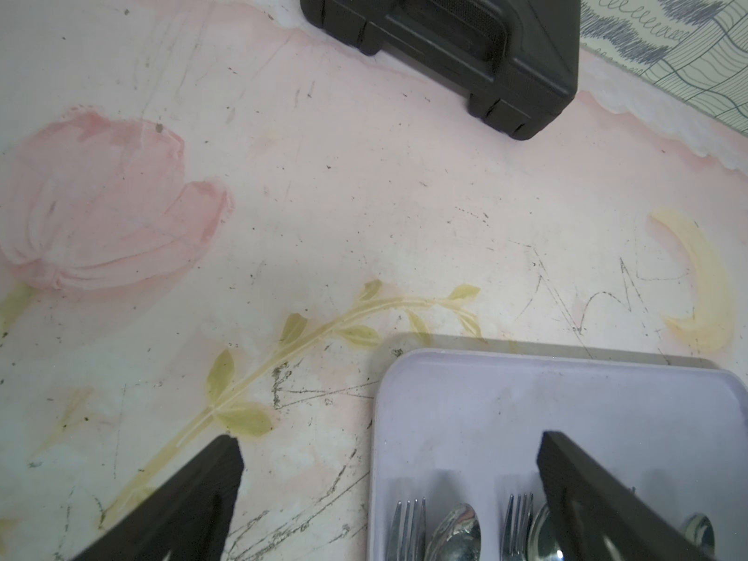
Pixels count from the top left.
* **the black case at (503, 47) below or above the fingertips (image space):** Above.
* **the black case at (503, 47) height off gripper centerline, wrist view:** Up 125 millimeters.
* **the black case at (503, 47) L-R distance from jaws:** Right 89 millimeters.
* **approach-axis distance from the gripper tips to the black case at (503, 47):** 236 millimeters.
